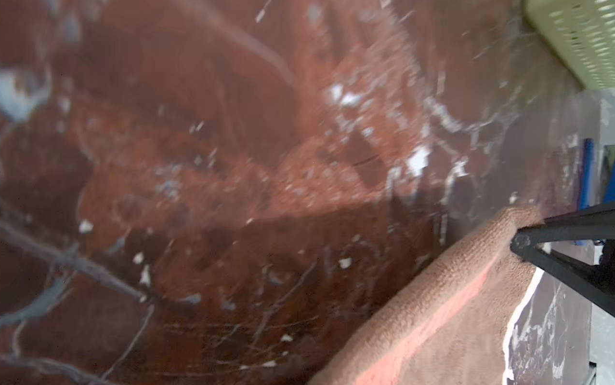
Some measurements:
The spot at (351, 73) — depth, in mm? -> 156 millimetres
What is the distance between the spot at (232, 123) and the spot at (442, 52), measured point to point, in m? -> 0.154 metres
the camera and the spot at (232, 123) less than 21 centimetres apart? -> yes
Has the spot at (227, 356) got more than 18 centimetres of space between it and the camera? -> no
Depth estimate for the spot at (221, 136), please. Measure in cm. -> 11.5 centimetres
